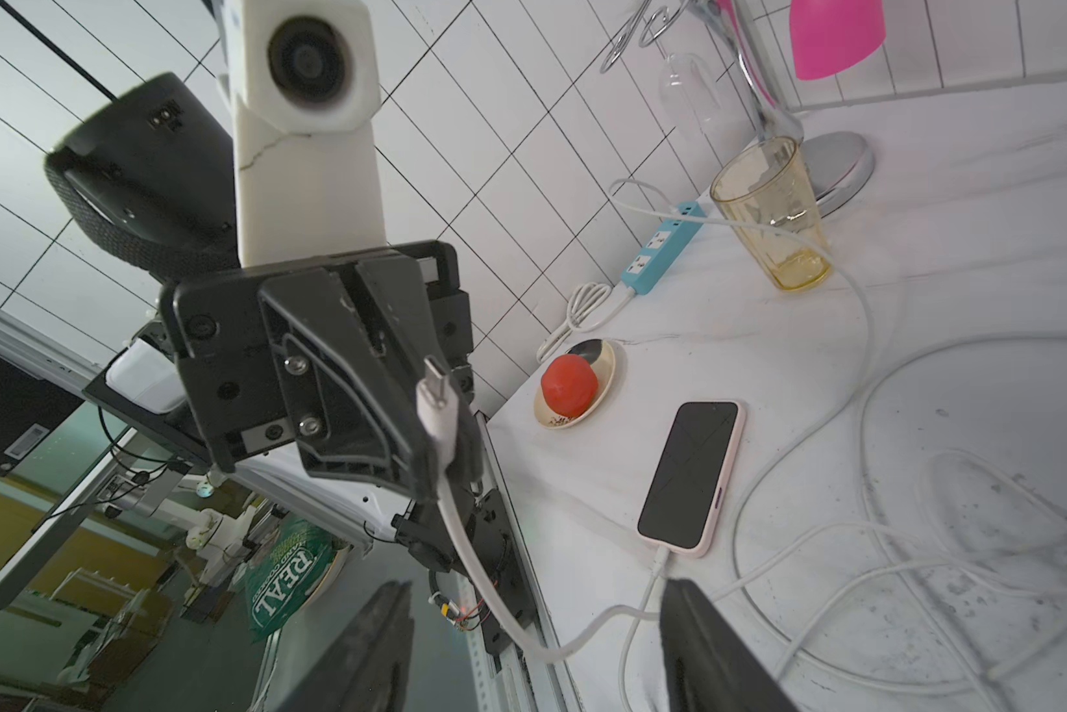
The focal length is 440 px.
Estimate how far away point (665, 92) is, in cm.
61.3
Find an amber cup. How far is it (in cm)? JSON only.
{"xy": [775, 214], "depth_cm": 42.7}
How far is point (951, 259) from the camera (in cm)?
39.3
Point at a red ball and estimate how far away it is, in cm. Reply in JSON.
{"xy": [570, 385], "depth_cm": 59.5}
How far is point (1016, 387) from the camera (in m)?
0.307
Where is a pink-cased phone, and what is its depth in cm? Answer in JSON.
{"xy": [688, 472], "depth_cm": 43.3}
